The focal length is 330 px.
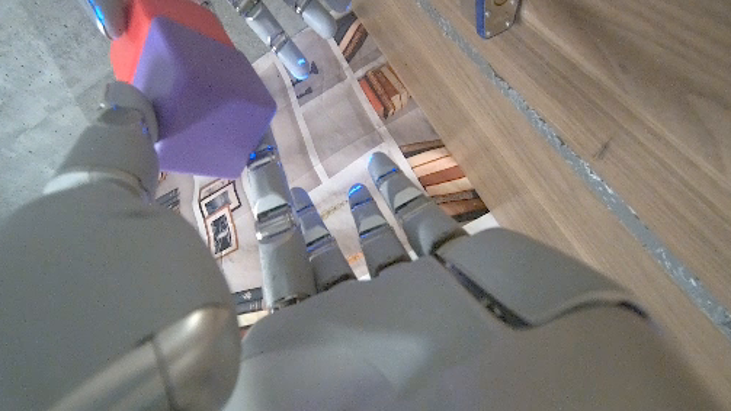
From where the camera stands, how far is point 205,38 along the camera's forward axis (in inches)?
4.97

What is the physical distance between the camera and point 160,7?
0.127 meters

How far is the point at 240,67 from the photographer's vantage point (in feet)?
0.423

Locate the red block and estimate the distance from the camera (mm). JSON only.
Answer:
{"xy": [156, 9], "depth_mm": 124}

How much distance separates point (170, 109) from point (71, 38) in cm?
84.8

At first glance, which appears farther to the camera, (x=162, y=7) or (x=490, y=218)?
(x=490, y=218)

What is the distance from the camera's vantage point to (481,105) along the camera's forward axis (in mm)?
376

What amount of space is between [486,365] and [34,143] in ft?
3.809

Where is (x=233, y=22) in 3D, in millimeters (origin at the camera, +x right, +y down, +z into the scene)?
(-333, -422, 783)

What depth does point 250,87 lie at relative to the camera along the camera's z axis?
0.406ft

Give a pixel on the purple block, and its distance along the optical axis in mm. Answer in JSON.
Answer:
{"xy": [211, 87], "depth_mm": 109}

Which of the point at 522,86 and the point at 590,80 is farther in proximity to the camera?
the point at 522,86

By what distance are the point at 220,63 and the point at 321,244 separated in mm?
77

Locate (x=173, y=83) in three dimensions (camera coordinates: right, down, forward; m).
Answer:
(-0.065, -0.038, 0.103)

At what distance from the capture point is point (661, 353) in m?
0.056

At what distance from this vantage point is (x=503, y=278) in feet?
0.235

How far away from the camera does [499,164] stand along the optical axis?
409 millimetres

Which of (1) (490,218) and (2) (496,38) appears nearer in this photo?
(2) (496,38)

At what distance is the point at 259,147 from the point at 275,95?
2.461 feet
